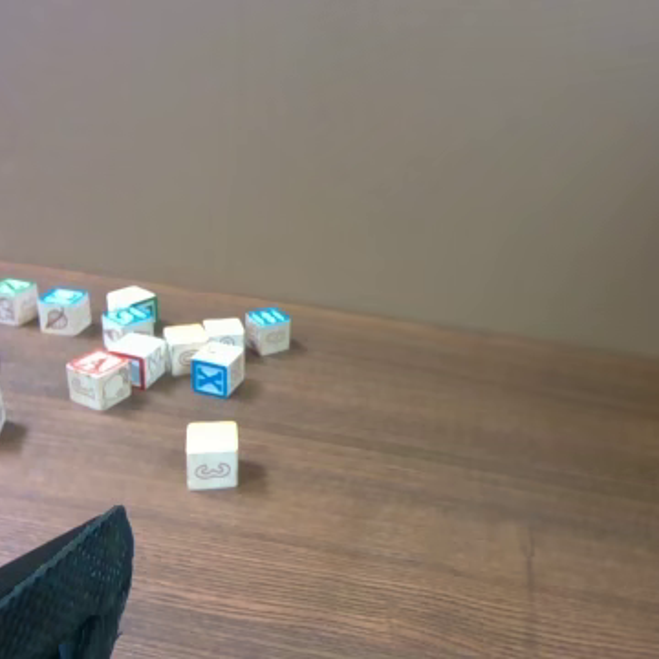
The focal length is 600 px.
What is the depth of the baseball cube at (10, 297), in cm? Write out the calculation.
Physical span ~ 4.1 cm
Endpoints: (10, 279), (10, 324)
Span in pixels = 324 - 279 = 45 px
Depth = focal length * physical span / span in pixels = 600 * 4.1 / 45 = 54.7 cm
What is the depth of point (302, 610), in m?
0.30
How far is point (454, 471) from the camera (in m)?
0.42
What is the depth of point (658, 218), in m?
0.59
